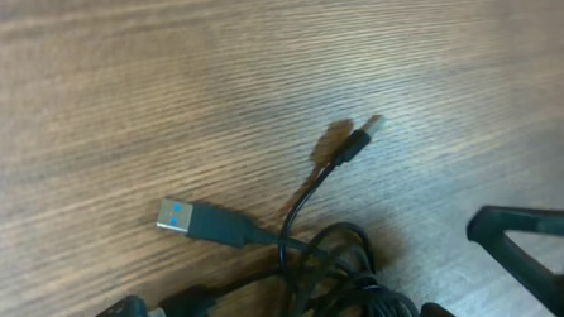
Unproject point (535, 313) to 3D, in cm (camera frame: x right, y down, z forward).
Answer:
(17.5, 10.7, 27.3)

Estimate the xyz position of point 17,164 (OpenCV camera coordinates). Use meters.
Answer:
(-0.096, 0.002, 0.150)

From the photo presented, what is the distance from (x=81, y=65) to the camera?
0.161m

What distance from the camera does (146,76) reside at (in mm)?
171

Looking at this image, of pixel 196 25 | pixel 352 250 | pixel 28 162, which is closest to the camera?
pixel 28 162

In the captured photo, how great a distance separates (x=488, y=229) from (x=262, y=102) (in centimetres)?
11.6

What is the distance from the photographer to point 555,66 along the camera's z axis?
11.58 inches

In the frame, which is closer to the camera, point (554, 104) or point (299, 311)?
point (299, 311)

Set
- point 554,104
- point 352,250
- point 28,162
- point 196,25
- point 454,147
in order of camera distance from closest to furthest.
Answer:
point 28,162 < point 196,25 < point 352,250 < point 454,147 < point 554,104

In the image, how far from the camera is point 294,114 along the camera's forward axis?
200 millimetres

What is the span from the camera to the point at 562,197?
0.291 m

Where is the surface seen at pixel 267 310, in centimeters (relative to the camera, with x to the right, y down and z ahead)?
(-0.7, 7.1, 18.8)

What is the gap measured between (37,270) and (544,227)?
200mm

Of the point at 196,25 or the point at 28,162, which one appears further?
the point at 196,25

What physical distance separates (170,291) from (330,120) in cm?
11.0

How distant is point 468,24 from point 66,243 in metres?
0.251

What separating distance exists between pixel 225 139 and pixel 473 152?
6.29 inches

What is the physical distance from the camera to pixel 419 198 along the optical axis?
0.232 meters

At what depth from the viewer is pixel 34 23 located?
0.509ft

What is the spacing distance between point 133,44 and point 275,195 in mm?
89

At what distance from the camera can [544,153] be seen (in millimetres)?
284

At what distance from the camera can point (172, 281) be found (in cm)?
17.1

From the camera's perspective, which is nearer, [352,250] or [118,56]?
[118,56]
